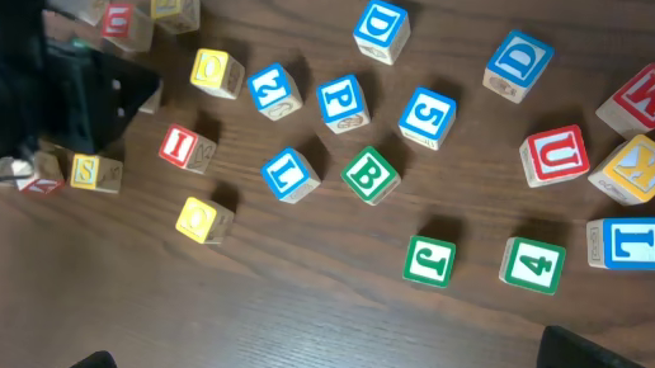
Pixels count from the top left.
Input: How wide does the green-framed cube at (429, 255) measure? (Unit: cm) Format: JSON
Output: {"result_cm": 3.0}
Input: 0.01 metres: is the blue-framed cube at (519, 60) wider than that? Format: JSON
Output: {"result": true}
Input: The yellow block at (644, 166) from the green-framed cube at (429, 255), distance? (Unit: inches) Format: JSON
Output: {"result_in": 5.3}
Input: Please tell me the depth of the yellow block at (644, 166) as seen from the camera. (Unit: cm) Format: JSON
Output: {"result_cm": 24.0}
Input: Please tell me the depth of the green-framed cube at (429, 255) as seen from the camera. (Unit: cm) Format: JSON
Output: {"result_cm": 27.5}
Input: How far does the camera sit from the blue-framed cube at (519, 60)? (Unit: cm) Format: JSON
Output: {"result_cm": 26.4}
